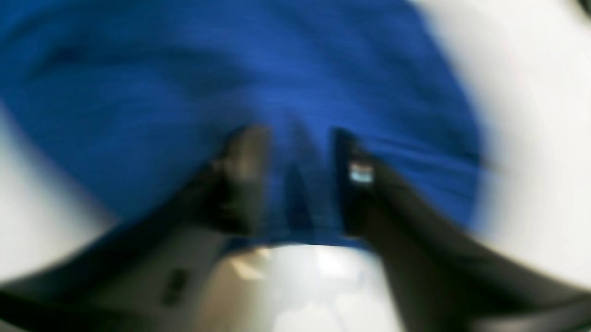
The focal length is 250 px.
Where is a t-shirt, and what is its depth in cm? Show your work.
Location: (231, 83)
Endpoints: (18, 123), (475, 123)
Size in the image = 475 - 18 = 457 px
Actual size ≈ 28.2 cm
Depth = focal length × actual size / size in the image = 250 × 28.2 / 457 = 15.4 cm
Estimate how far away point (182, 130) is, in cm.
14.5
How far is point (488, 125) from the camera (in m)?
0.192
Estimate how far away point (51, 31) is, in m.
0.131
